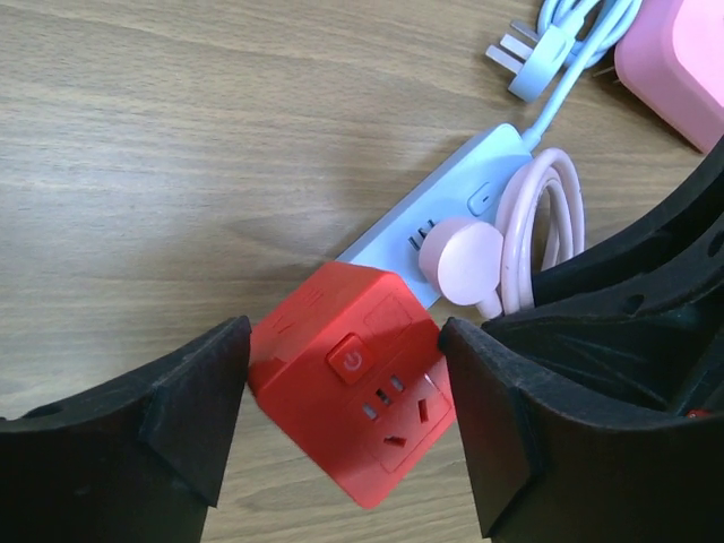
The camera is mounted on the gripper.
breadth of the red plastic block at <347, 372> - 3.0 inches
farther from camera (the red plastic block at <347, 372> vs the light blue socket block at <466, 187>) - the light blue socket block
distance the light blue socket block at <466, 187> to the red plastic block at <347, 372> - 4.7 inches
